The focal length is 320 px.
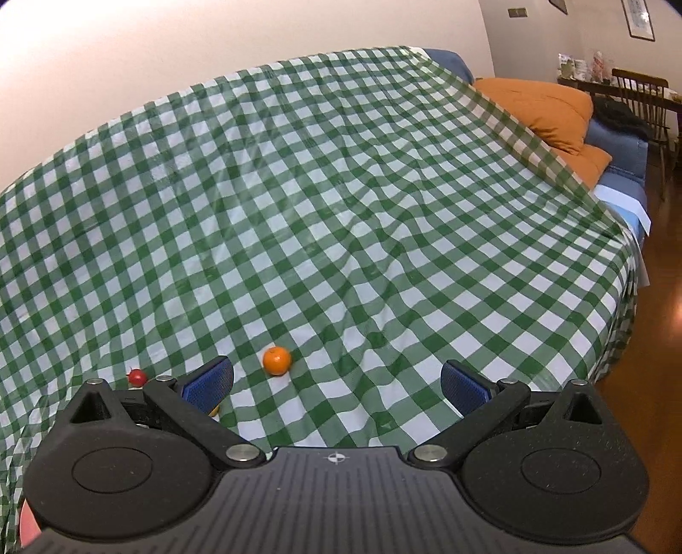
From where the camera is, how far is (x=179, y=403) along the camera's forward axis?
0.242 ft

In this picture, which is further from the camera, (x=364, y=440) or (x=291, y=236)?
(x=291, y=236)

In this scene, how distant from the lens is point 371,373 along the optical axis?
366 mm

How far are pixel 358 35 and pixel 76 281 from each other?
3.494 feet

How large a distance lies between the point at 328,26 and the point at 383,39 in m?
0.23

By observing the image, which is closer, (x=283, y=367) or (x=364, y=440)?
(x=364, y=440)

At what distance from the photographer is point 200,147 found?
0.59 meters

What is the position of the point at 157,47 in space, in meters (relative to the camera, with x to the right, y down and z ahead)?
(-0.452, -0.595, 0.534)

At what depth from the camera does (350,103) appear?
2.334 ft

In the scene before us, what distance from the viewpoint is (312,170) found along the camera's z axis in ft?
2.08

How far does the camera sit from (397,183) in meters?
0.63

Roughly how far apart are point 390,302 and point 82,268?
608 millimetres

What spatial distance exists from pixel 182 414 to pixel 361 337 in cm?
36.6

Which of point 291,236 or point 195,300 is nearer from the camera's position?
point 195,300

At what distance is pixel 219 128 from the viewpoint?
59.8 cm

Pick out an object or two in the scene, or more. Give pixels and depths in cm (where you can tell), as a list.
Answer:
- chair (644, 98)
- red fruit (137, 376): 43.8 cm

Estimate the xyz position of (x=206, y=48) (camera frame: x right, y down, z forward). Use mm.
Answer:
(-338, -612, 603)

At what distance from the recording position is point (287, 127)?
2.128 feet
